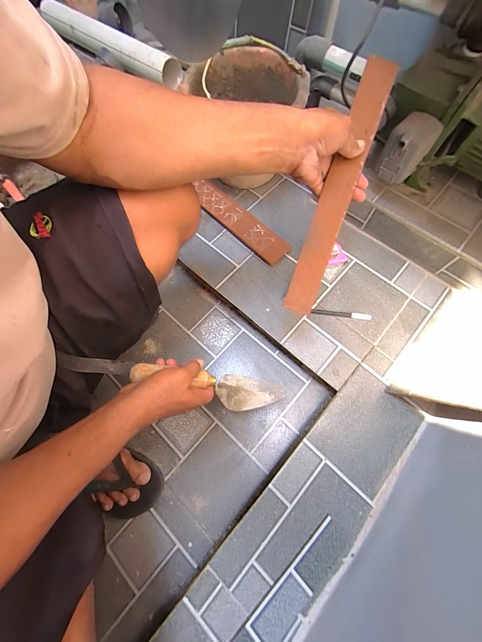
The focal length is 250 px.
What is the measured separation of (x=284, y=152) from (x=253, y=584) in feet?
2.090

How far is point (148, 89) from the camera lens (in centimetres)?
25.6

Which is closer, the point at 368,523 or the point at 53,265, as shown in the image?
the point at 53,265

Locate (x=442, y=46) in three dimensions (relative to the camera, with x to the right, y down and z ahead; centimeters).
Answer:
(37.7, -51.4, 46.6)

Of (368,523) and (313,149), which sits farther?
(368,523)

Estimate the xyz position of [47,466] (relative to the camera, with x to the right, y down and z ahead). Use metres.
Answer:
(-0.189, 0.142, 0.243)

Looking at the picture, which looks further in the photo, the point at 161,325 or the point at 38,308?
the point at 161,325

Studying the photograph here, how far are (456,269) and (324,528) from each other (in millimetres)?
583

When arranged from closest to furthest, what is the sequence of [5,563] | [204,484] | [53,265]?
1. [5,563]
2. [53,265]
3. [204,484]

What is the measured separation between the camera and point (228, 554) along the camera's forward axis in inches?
16.40

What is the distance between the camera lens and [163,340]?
629 mm

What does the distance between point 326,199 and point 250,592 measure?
0.633m

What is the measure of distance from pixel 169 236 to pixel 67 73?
172 millimetres

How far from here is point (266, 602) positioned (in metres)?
0.388

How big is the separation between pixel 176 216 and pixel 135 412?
0.256 m

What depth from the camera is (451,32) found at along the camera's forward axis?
1.464 ft

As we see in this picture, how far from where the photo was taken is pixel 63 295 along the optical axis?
1.031 feet

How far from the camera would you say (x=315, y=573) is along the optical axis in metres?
0.397

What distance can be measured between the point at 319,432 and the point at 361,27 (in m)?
0.907

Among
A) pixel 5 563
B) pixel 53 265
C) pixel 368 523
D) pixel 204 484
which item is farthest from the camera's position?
pixel 204 484

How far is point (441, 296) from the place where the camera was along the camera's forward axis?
22.50 inches

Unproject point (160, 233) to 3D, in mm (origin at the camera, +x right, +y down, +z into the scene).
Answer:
(-110, -119, 340)

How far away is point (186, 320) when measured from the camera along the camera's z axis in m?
0.642
